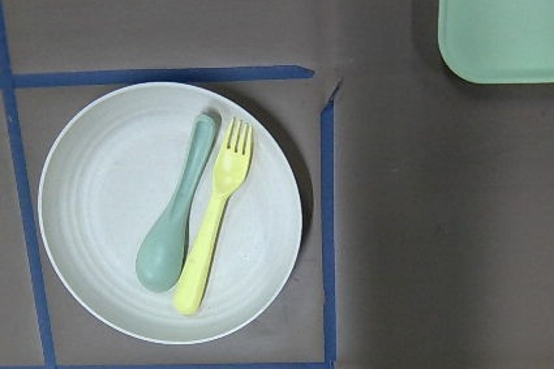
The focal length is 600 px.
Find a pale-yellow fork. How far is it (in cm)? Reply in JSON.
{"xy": [211, 232], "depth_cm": 47.6}
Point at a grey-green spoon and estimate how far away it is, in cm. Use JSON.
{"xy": [175, 224], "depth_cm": 47.9}
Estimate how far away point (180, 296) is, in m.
0.490
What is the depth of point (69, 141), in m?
0.460
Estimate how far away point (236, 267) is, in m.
0.492
